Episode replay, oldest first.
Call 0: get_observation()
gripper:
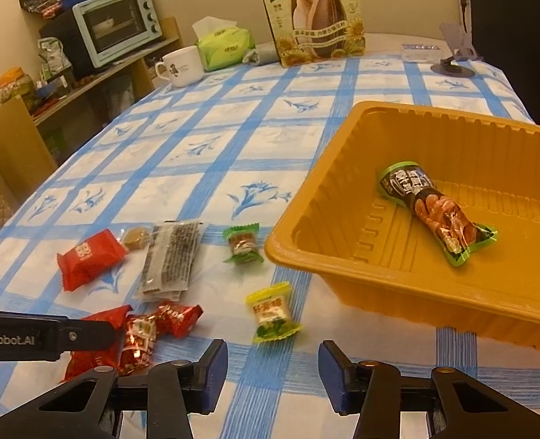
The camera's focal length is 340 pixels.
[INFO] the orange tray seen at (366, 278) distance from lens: 6 inches
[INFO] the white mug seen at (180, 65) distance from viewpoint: 28 inches
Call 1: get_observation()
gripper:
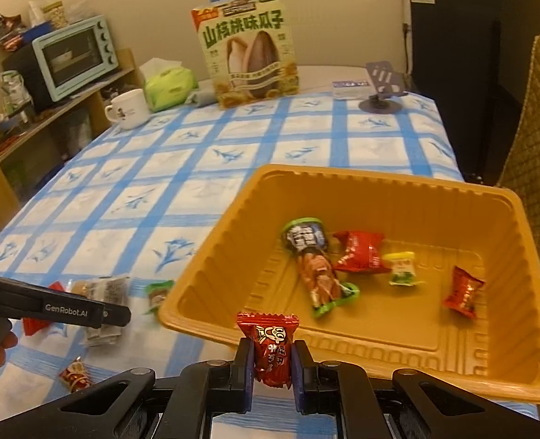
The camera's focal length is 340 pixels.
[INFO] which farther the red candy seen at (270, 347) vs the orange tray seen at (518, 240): the orange tray
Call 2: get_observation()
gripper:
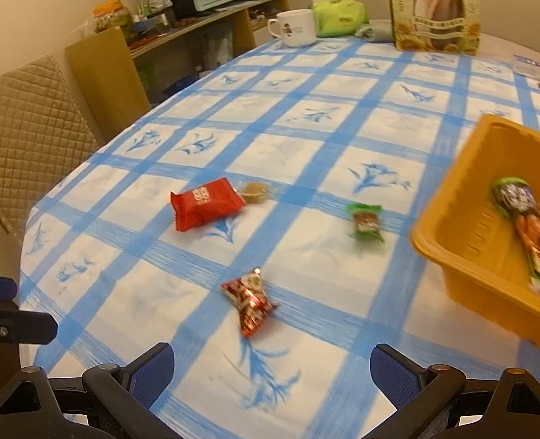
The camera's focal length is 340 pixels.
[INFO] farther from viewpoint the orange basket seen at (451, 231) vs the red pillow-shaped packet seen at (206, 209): the red pillow-shaped packet
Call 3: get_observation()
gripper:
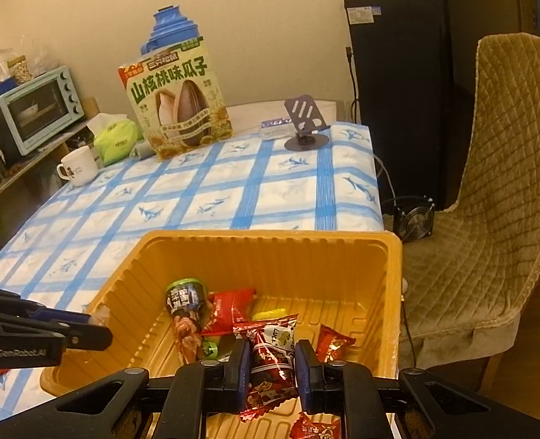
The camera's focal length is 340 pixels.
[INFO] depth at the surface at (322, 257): 12 inches
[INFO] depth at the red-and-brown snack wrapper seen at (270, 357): 5 inches
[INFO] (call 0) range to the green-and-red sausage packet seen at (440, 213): 9 inches
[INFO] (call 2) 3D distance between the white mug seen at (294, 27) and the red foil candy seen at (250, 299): 27 inches
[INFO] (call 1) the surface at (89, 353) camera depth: 11 inches
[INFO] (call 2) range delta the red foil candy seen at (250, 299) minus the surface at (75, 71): -34 inches
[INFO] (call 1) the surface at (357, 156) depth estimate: 20 inches
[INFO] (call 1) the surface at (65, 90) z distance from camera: 47 inches
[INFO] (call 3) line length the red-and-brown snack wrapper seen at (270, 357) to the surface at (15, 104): 62 inches
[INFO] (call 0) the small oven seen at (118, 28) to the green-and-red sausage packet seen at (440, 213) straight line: 60 inches
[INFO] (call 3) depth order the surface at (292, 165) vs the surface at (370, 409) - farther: the surface at (292, 165)
